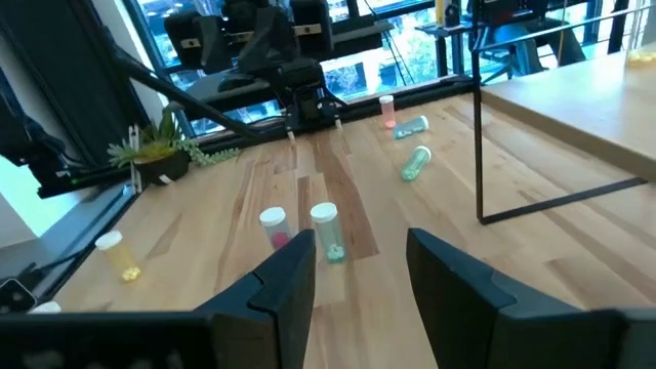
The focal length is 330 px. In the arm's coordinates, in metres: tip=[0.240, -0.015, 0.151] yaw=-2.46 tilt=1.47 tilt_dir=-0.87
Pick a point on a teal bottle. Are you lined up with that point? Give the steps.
Teal bottle: at (326, 231)
Going straight down, the gripper lands: below the picture
Error right in the picture ~ -0.044 m
Error up in the picture ~ 0.190 m
Picture right, in the arm's axes = (cos(yaw), sin(yaw)) = (cos(-2.46), sin(-2.46)) = (-0.777, -0.630)
Picture up, in the arm's axes = (-sin(yaw), cos(yaw)) = (0.630, -0.777)
Move = error right * picture right + error up * picture up = -0.044 * (-0.777, -0.630) + 0.190 * (0.630, -0.777) = (0.154, -0.120) m
Goal = tip + move = (0.240, -0.015) + (0.154, -0.120) = (0.394, -0.135) m
Distance to move = sqrt(0.154**2 + (-0.120)**2) = 0.195 m
Lined up (within 0.02 m)? 0.195 >= 0.02, so no
